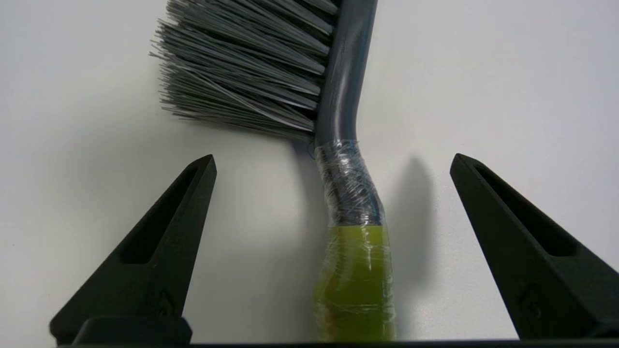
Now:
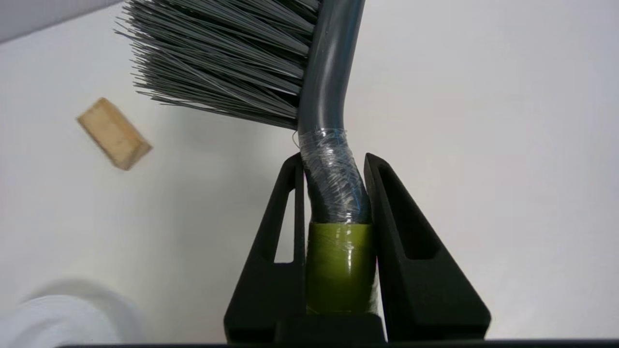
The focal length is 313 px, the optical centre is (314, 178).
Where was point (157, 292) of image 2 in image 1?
out of view
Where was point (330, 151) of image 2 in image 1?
moved
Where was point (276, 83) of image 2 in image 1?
moved
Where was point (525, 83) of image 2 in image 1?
[517, 42]
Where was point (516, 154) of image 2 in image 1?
[497, 154]
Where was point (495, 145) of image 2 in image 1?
[465, 135]
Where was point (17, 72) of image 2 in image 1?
out of view
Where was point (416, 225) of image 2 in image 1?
on the gripper
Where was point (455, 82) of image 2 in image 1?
[411, 27]
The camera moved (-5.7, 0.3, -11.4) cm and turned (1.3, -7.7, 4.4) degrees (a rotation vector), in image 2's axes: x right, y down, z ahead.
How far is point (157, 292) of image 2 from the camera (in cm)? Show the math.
Match in image 1: out of view, so can't triangulate
Estimated depth ≈ 24.7 cm
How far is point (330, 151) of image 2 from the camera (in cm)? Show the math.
Match in image 1: it moved, so can't triangulate
Estimated depth ≈ 9.7 cm
